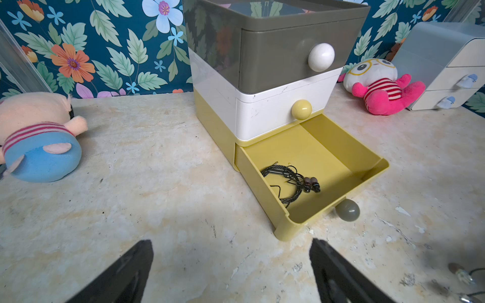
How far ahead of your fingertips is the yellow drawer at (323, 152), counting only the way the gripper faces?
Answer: 24.4 cm.
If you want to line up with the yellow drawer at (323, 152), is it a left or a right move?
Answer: Right.
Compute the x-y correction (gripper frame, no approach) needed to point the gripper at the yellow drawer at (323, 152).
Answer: Right by 18.0 cm; down by 6.7 cm.
